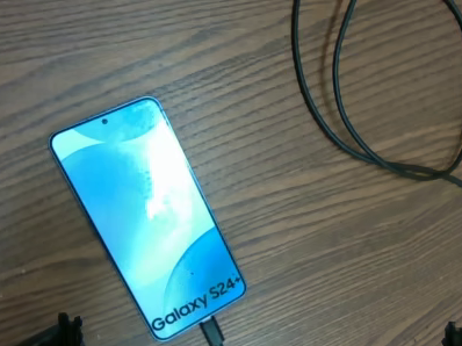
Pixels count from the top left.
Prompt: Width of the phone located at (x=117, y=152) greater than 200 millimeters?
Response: Nope.

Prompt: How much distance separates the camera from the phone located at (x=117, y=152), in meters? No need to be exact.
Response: Roughly 0.25 meters.

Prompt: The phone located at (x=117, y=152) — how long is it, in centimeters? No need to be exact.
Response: Roughly 16 centimeters.

